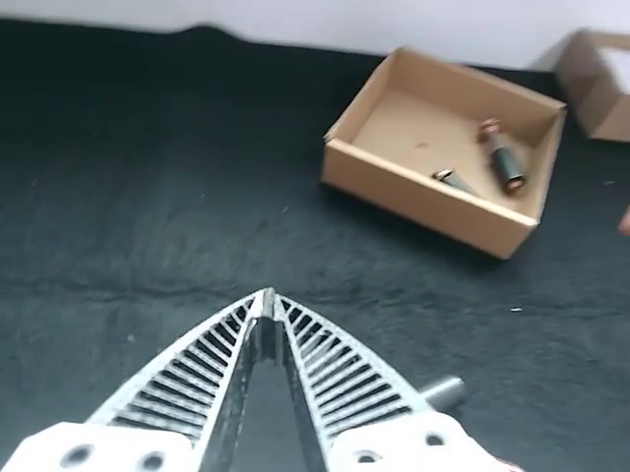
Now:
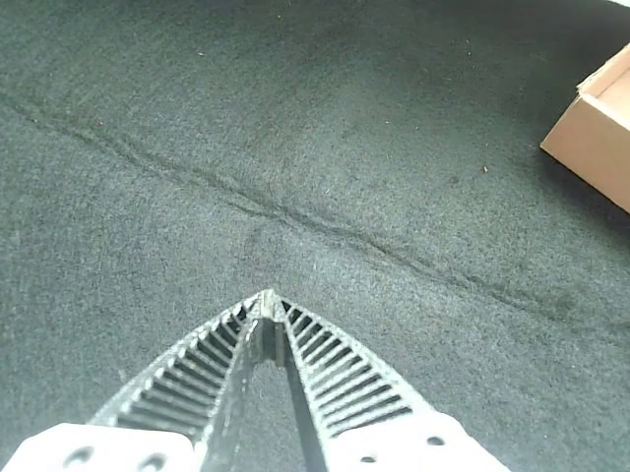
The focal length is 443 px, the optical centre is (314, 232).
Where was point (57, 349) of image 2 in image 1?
out of view
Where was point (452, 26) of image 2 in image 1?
[243, 104]
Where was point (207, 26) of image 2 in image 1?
[35, 155]
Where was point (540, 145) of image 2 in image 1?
[321, 181]
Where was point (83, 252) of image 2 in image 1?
out of view
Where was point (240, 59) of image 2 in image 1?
[71, 176]
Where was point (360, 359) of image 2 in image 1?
on the gripper
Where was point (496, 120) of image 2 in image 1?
[287, 170]
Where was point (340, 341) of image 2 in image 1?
on the gripper
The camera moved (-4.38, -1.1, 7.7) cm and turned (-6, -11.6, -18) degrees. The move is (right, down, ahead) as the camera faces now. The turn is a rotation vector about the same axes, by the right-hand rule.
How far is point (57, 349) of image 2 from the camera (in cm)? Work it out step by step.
In image 1: out of view, so can't triangulate
Depth ~ 19.4 cm
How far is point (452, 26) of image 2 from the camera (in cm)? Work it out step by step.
In image 1: (243, 104)
Lens distortion: small
Without the rotation = (243, 104) rotated by (6, 11.6, 18) degrees = (383, 51)
Shift in x = 383 - 452 = -69 px
Pixels from centre = 383 - 314 = 69 px
Depth = (focal length * move right - pixels from centre * move ahead) / shift = (443 * (-4.38) - 69 * 7.7) / (-69) = (-1940.34 - 531.3) / (-69) = -2471.64 / (-69) = 35.8 cm
